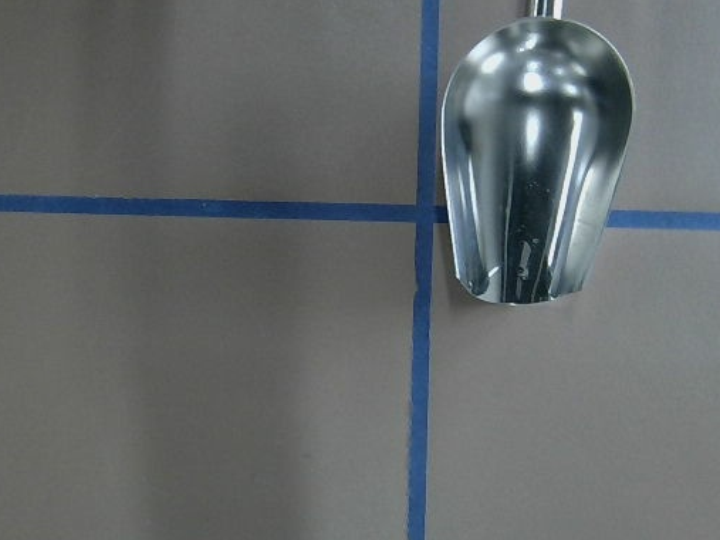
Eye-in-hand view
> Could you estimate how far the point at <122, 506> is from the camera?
Somewhere near 372 mm.
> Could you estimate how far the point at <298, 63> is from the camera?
Somewhere near 376 mm.
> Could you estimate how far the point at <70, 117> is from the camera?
Somewhere near 376 mm.
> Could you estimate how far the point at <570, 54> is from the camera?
Somewhere near 332 mm.
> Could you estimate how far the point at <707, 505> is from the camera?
Somewhere near 371 mm.
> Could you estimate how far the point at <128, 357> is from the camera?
Somewhere near 373 mm.
